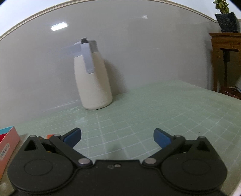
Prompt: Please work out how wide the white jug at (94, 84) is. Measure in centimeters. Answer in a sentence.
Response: The true width of the white jug at (94, 84) is 12.1 cm.

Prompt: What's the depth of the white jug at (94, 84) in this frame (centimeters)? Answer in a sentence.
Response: The white jug at (94, 84) lies at roughly 38.4 cm from the camera.

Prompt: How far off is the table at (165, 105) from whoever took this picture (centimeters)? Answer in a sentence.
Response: From the viewpoint of this photo, the table at (165, 105) is 34.2 cm away.

